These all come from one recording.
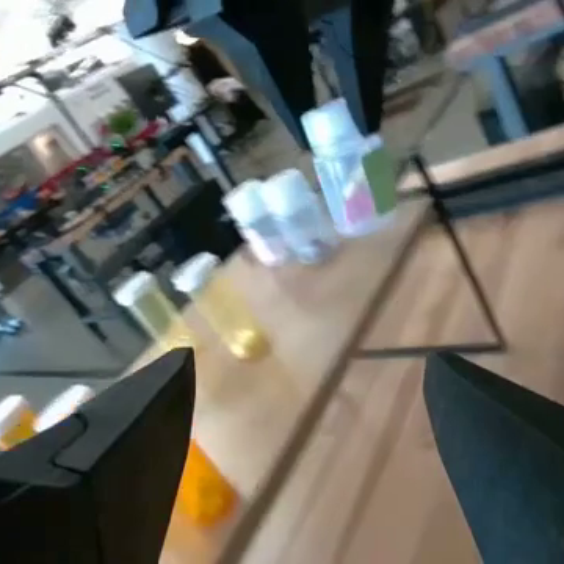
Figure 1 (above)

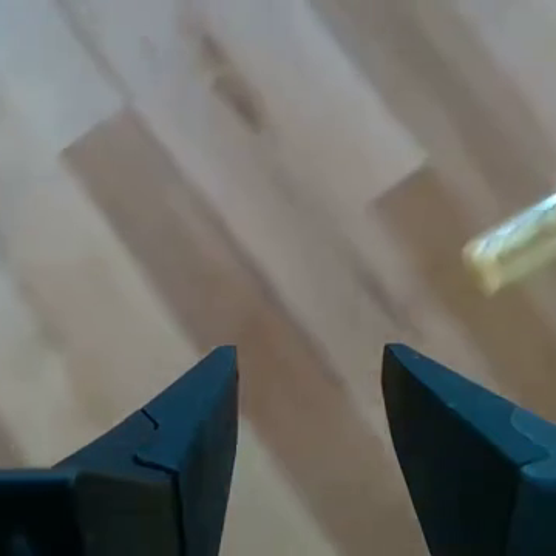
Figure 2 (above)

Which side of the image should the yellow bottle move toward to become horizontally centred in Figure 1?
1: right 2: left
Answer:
1
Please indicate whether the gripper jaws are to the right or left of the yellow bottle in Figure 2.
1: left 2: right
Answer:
1
